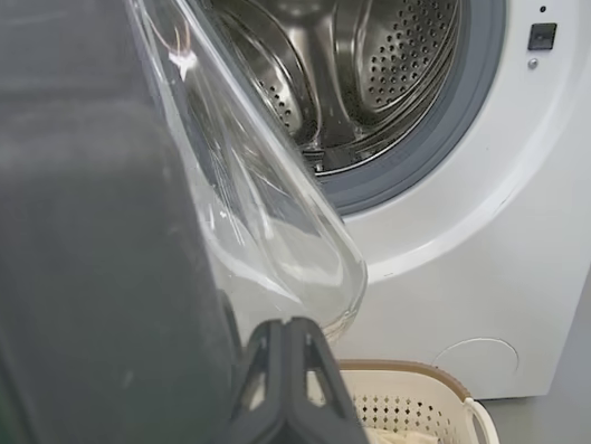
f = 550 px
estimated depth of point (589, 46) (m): 0.438
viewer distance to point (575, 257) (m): 0.548
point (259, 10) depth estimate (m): 0.735
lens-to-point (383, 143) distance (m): 0.535
